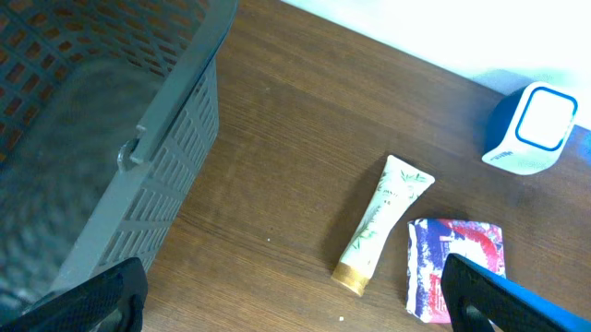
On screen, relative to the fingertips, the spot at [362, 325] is lower.
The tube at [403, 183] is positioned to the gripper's right.
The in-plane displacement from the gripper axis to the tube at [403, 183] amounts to 16.1 cm right and 15.0 cm down.
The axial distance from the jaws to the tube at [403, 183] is 32.6 cm.
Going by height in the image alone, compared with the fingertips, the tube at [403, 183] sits higher.
